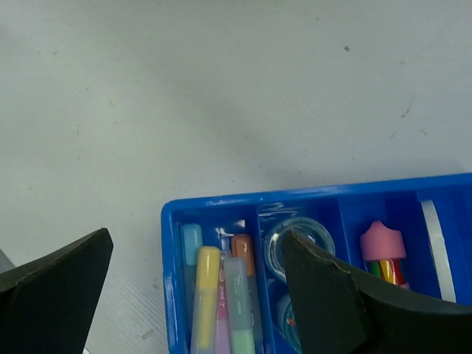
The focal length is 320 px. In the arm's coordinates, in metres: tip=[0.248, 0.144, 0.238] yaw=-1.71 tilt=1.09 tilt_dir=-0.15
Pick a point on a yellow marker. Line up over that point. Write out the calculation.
Yellow marker: pixel (208, 258)
Going straight down, the gripper lands at: (199, 254)
Error right in the image ≈ 0.010 m
Error up in the image ≈ -0.004 m
Image right, in the arm's axes = (cos(yaw), sin(yaw)) = (cos(-1.71), sin(-1.71)) = (-0.139, -0.990)
Image up, in the arm's axes = (-sin(yaw), cos(yaw)) = (0.990, -0.139)
Move = error right × image right + error up × image up = 0.010 × (-0.139, -0.990) + (-0.004) × (0.990, -0.139) = (-0.005, -0.009) m
Target = tip + move = (0.248, 0.144) + (-0.005, -0.009) = (0.243, 0.135) m
Distance to move = √((-0.005)² + (-0.009)²) = 0.010 m
Lined up to begin with (within 0.02 m)? 0.010 < 0.02, so yes
